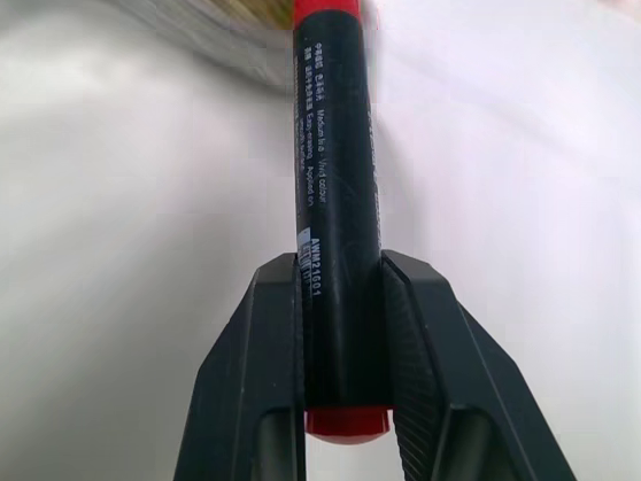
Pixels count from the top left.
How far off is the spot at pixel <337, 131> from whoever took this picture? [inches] 3.8 in.
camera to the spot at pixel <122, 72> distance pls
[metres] 0.234 m.
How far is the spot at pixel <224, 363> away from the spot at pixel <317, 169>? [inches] 1.9 in.
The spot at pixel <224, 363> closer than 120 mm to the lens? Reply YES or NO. YES.
